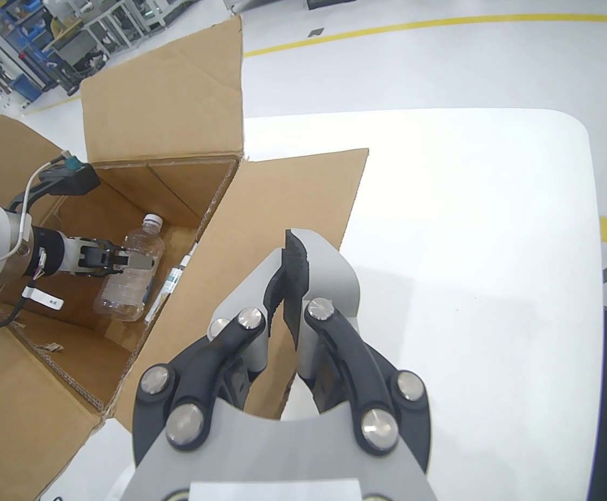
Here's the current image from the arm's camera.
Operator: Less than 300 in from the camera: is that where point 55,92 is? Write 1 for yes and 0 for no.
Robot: 1
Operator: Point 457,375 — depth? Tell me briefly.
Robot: 9.7 in or so.
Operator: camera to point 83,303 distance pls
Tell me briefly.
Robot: Point 83,303 sits about 14.9 in away.
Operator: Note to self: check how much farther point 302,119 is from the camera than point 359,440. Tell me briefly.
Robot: It's 17.7 in farther away.
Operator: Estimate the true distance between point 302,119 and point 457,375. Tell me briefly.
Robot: Estimated: 18.9 in.
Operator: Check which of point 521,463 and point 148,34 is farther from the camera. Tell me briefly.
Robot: Point 148,34, I'd say.
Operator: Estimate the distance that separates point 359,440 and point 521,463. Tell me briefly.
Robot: Somewhere around 10.3 in.
